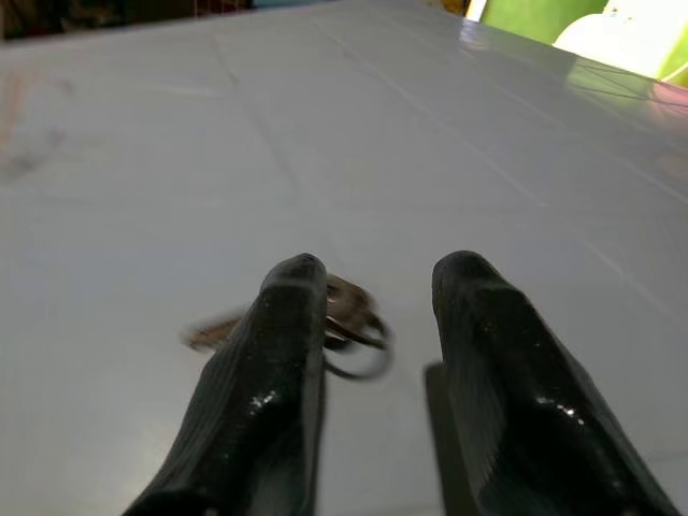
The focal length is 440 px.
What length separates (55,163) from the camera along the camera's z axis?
0.545 ft

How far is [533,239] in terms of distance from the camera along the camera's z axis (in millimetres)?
191

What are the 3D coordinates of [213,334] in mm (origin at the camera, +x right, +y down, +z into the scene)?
(-36, 22, 117)

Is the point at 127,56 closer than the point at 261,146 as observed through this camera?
No

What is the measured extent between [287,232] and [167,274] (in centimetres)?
4.6

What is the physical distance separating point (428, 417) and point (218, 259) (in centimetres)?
8.0

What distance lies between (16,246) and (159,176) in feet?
0.191

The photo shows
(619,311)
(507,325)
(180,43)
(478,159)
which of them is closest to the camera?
(507,325)

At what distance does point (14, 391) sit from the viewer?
0.094m

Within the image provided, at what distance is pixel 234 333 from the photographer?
76 millimetres

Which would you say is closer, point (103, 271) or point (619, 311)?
point (103, 271)

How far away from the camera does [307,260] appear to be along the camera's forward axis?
10.5cm

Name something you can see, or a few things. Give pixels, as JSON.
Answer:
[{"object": "key ring", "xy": [355, 324]}]

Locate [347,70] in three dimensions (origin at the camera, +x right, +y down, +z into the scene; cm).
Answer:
(0.1, -14.6, 34.2)

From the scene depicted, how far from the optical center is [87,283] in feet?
0.403

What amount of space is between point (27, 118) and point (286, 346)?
0.639 feet

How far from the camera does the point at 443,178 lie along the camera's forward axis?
0.725ft

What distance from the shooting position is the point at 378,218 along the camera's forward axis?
0.590 feet
